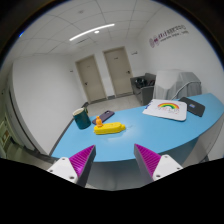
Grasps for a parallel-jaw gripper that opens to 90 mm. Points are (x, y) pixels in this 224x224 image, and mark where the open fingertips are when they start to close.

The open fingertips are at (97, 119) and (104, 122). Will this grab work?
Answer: Yes

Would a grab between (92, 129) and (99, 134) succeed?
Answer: No

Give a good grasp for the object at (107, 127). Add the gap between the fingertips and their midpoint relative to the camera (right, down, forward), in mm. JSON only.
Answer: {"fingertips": [[94, 122], [104, 121]], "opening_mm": 58, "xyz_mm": [-70, 56, 477]}

